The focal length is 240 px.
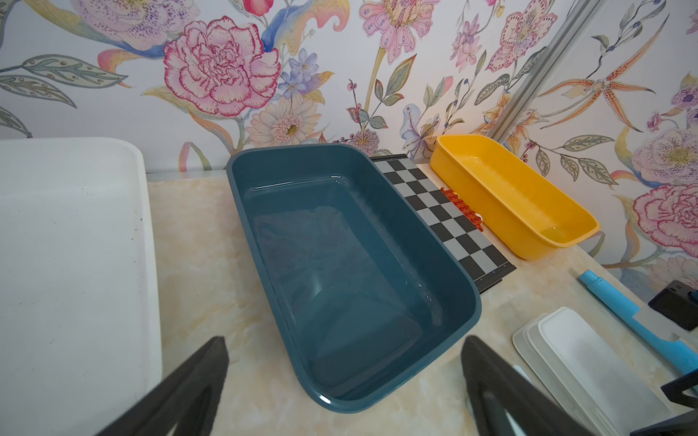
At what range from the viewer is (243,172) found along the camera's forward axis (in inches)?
15.04

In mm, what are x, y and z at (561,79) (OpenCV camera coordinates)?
(555, -320, 628)

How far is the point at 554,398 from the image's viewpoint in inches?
13.05

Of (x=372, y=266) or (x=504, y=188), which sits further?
(x=504, y=188)

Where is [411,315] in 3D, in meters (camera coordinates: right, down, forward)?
(0.091, 0.134, 0.339)

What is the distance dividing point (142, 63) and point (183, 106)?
0.063 meters

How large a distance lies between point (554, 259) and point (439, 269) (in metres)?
0.354

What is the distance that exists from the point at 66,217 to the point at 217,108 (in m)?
0.234

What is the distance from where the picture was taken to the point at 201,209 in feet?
1.224

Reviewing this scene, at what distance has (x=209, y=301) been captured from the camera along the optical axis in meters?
0.289

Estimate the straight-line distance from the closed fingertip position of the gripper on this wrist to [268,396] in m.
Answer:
0.207

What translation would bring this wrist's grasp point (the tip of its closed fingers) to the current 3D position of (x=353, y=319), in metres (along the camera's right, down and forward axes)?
(0.010, 0.078, 0.220)

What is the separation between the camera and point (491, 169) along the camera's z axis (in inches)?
27.86

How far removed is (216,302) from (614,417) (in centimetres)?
50.0

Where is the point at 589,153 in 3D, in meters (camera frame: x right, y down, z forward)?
(0.598, -0.135, 0.598)

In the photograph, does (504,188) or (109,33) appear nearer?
(109,33)

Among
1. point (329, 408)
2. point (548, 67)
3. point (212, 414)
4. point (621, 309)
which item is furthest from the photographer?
point (548, 67)

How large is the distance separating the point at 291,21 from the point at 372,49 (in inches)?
5.89

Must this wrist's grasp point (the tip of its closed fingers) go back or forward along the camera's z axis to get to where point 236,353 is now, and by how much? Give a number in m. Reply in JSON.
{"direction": "forward", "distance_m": 0.166}

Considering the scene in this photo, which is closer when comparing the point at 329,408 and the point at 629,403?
the point at 329,408

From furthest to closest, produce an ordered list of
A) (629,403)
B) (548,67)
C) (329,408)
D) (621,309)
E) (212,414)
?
(548,67) > (621,309) > (629,403) > (329,408) > (212,414)

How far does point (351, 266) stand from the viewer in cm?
36.7

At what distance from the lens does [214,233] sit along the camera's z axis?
351 mm

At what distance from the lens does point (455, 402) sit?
28.6 centimetres

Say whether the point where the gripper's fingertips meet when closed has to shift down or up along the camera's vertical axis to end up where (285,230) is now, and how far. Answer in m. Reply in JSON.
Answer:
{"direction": "up", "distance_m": 0.024}

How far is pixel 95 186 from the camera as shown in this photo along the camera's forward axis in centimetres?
33.9

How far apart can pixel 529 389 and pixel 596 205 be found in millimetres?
774
